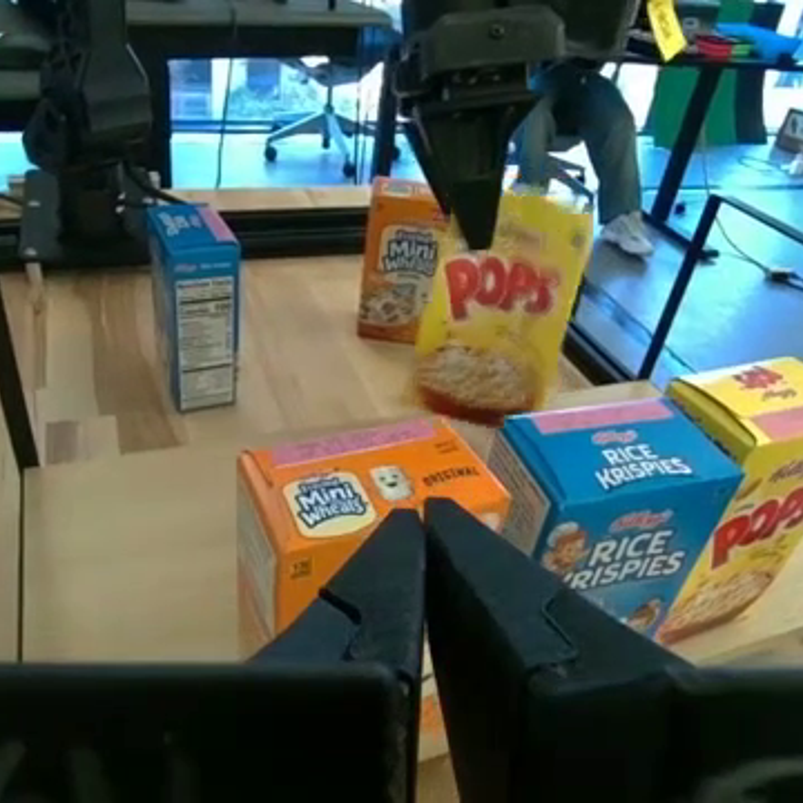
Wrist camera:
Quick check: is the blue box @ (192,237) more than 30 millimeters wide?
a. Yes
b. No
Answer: a
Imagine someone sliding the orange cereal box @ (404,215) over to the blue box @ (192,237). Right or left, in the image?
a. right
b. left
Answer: b
